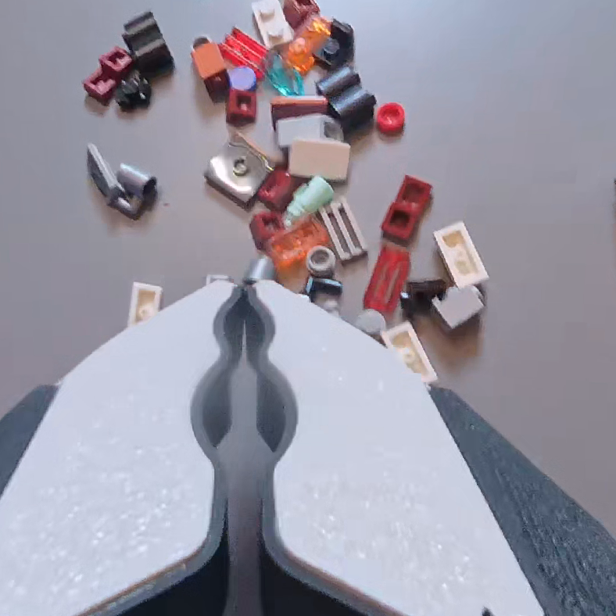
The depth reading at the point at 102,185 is 18.2 cm.
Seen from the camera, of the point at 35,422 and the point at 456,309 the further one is the point at 456,309.
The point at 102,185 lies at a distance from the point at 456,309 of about 10.6 cm.
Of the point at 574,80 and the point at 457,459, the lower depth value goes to the point at 457,459.
